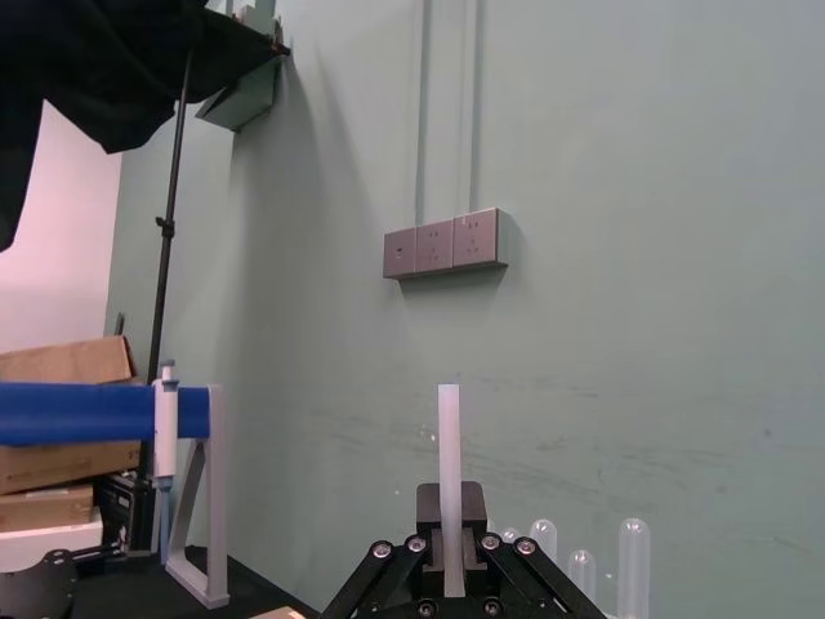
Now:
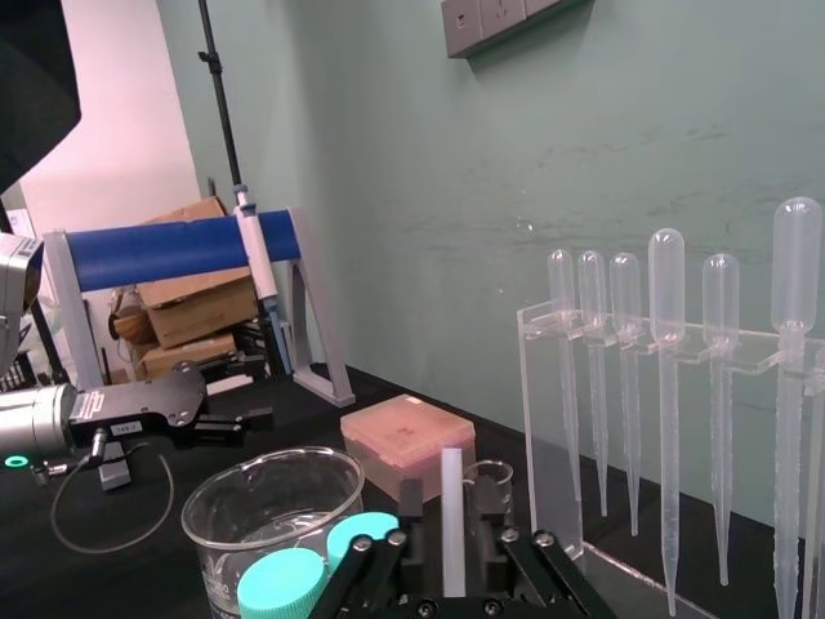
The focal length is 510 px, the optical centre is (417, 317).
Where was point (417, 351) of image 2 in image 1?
[300, 540]
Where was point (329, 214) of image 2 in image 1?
[240, 380]
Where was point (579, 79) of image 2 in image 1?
[489, 322]
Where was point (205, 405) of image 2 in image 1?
[69, 611]
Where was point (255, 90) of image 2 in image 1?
[197, 250]
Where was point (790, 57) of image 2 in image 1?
[644, 350]
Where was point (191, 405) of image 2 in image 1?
[56, 610]
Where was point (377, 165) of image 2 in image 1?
[299, 347]
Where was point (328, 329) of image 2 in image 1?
[218, 517]
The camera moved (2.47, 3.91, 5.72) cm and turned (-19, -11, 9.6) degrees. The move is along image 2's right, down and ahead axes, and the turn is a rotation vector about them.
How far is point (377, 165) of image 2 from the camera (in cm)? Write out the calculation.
Match in image 1: (299, 347)
Lens distortion: small
Without the rotation = (299, 347) rotated by (19, 11, -9.6) degrees = (390, 188)
Disparity in y = 188 − 165 = 23 px
Pixels from centre = 188 − 317 = -129 px
Depth = (focal length × move down − pixels from centre × move ahead) / disparity = (510 × 3.91 − (-129) × 5.72) / 23 = (1994.1 − (-737.88)) / 23 = 2731.98 / 23 = 118.8 cm
